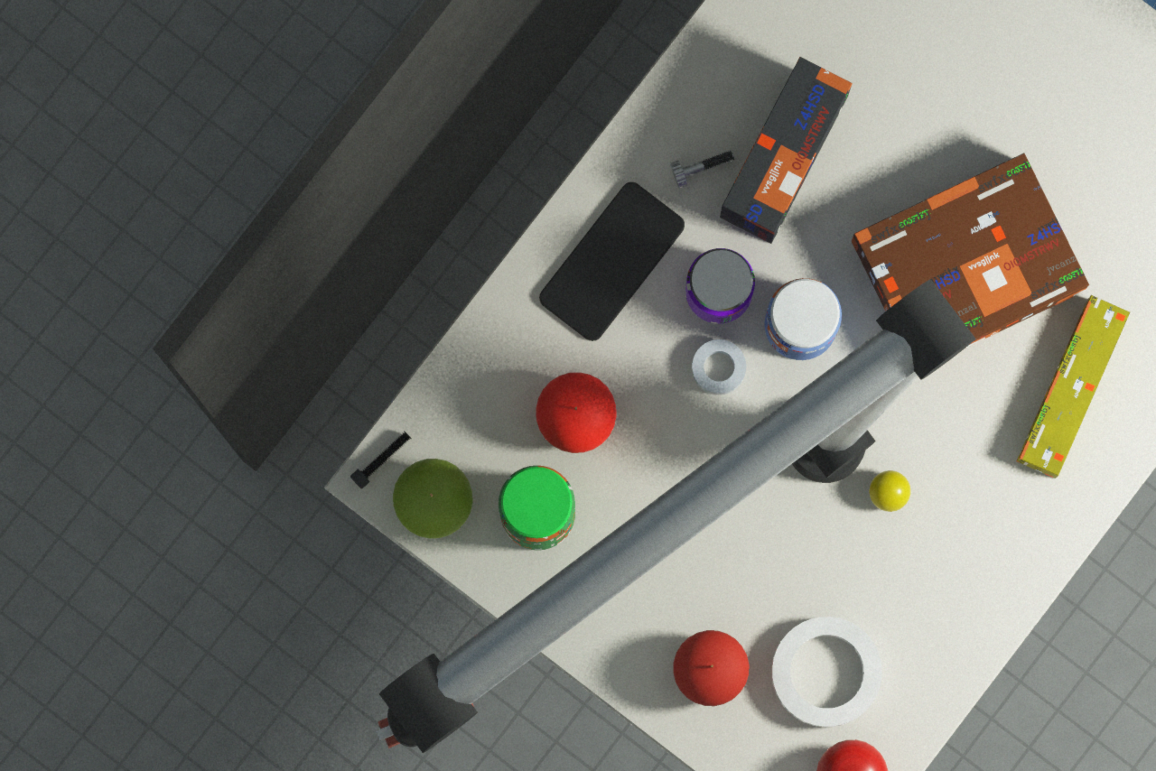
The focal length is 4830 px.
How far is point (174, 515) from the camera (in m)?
5.76
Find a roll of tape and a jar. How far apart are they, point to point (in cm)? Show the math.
Roll of tape: pixel (731, 354), depth ≈ 499.7 cm
Jar: pixel (720, 285), depth ≈ 492.8 cm
Offset in the image plane ≈ 7.1 cm
Depth offset = 499.7 - 492.8 = 6.9 cm
Straight-line distance = √(offset in the image plane² + depth offset²) = √(7.1² + 6.9²) = 9.9 cm
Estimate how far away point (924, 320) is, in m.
4.34
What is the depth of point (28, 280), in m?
5.79
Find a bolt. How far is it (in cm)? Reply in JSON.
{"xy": [373, 466], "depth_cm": 499.2}
